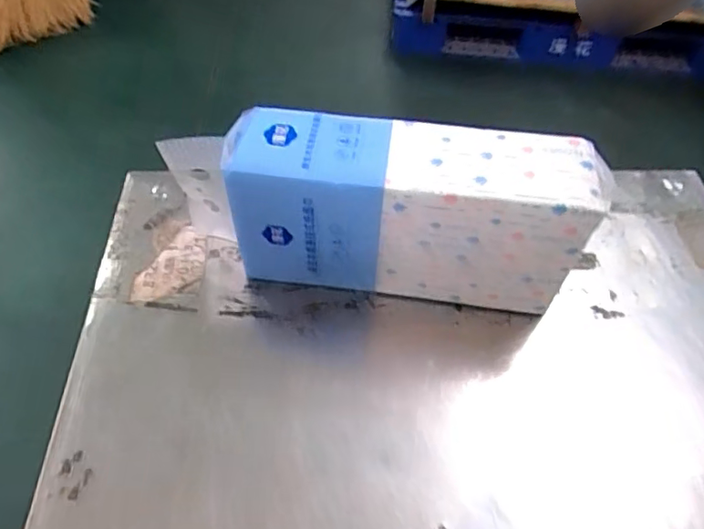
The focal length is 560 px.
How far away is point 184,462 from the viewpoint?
48.6 cm

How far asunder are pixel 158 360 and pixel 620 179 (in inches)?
23.38

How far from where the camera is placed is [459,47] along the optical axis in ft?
7.48

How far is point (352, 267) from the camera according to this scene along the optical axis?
0.57 meters

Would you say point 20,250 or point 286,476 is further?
point 20,250

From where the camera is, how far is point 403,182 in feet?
1.55

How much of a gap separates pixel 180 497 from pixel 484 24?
2.16 metres

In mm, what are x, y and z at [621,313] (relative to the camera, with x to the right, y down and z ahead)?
(283, 51, 592)

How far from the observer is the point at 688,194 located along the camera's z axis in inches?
27.29

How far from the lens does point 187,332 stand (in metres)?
0.56

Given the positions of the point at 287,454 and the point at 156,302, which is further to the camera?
the point at 156,302

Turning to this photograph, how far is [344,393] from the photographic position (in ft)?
1.76

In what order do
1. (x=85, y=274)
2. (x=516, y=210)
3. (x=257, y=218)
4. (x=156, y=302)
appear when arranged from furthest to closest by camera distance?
(x=85, y=274) → (x=156, y=302) → (x=257, y=218) → (x=516, y=210)

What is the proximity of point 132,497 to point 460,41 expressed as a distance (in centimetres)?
218.2

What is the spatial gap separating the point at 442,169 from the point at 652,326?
29.1cm

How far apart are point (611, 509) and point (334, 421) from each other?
24.3 centimetres

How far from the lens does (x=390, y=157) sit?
0.48 meters

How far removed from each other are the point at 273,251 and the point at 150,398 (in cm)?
17.9

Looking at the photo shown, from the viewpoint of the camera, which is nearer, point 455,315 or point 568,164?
point 568,164

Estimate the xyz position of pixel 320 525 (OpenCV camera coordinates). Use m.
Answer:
(-0.026, 0.215, 0.463)

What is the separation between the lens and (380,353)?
56.3 cm

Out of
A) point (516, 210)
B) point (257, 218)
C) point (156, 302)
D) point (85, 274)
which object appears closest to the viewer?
point (516, 210)

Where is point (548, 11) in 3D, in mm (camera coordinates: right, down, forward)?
(740, -952, 2118)
